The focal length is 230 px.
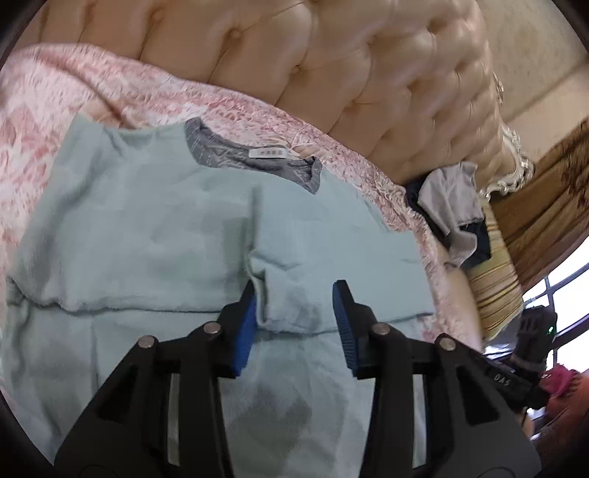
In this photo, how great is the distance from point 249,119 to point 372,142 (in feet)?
1.231

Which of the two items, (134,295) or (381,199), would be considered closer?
(134,295)

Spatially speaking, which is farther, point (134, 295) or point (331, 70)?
point (331, 70)

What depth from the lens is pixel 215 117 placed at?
263 millimetres

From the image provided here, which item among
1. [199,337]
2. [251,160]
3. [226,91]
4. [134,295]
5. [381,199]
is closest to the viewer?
[199,337]

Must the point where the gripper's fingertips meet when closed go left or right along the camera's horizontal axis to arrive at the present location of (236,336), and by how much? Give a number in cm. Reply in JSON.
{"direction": "left", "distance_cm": 2.3}

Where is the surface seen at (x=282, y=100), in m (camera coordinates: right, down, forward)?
(-0.027, -0.282, 0.415)

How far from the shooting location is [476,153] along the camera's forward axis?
62.0cm

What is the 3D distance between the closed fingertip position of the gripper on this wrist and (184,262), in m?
0.080

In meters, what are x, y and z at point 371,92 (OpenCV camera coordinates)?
(0.168, -0.316, 0.412)

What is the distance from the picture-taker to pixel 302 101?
42.3 centimetres

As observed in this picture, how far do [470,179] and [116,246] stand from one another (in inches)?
37.11

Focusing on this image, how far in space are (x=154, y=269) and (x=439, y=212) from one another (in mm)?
703

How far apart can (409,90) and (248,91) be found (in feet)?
1.205

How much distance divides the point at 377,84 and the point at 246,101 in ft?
0.937

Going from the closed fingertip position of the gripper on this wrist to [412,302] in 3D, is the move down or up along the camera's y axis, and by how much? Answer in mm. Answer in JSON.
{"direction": "down", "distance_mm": 45}

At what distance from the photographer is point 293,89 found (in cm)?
39.7

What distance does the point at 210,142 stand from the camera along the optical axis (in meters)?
0.212

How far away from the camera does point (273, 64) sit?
0.335m

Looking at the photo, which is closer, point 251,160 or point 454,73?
point 251,160

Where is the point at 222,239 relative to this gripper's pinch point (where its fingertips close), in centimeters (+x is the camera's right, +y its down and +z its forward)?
(-5.5, -3.1, 3.5)

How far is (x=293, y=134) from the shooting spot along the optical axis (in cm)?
35.3

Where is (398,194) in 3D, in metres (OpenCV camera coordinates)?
(0.285, -0.111, 0.575)

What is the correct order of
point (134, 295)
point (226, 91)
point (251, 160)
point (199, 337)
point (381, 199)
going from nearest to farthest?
1. point (199, 337)
2. point (134, 295)
3. point (251, 160)
4. point (226, 91)
5. point (381, 199)

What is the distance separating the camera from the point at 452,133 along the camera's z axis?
528mm

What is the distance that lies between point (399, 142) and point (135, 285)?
0.662 metres

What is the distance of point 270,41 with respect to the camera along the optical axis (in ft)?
0.950
